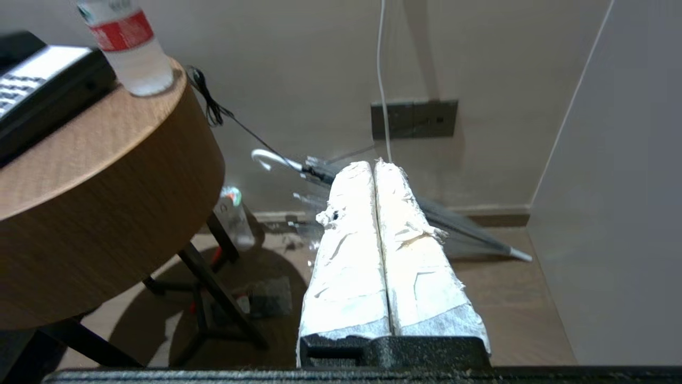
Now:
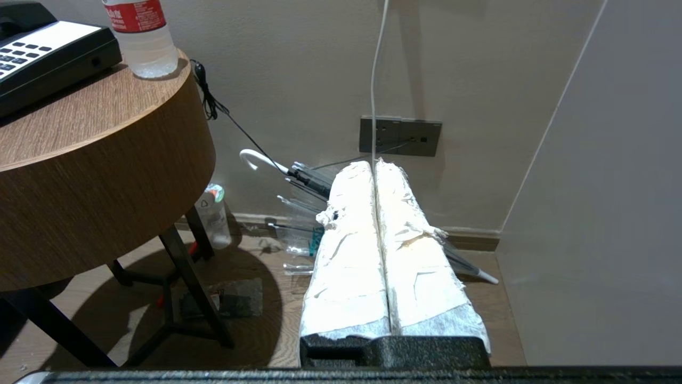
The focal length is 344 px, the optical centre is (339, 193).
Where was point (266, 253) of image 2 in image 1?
[290, 250]
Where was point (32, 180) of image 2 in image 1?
[38, 222]
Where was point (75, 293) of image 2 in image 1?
[112, 306]
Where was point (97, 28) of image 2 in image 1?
[86, 50]
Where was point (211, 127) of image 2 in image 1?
[217, 135]
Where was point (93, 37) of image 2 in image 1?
[83, 61]
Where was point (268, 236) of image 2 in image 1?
[291, 232]
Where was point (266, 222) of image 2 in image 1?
[287, 220]
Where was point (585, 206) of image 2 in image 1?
[625, 177]
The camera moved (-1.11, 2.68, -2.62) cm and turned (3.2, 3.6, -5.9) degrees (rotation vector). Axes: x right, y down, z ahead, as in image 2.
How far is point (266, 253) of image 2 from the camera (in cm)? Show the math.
Same point in image 1: (290, 250)
Lens distortion: small
Without the rotation = (290, 250) rotated by (-3.2, -3.6, 5.9) degrees = (260, 264)
Parallax in y = 264 - 253 = 11 px
Pixels from centre = 264 - 193 = 71 px
Depth = (focal length · move down - pixels from centre · move ahead) / parallax = (344 · 2.68 - 71 · (-2.62)) / 11 = (921.92 - (-186.02)) / 11 = 1107.94 / 11 = 100.7 cm
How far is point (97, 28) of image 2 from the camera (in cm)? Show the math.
Same point in image 1: (86, 50)
Lens distortion: small
Without the rotation = (86, 50) rotated by (-3.2, -3.6, 5.9) degrees = (74, 39)
Parallax in x = 74 - 97 = -23 px
Pixels from centre = 74 - 339 = -265 px
Depth = (focal length · move right - pixels from centre · move ahead) / parallax = (344 · (-1.11) - (-265) · (-2.62)) / (-23) = (-381.84 - 694.3) / (-23) = -1076.14 / (-23) = 46.8 cm
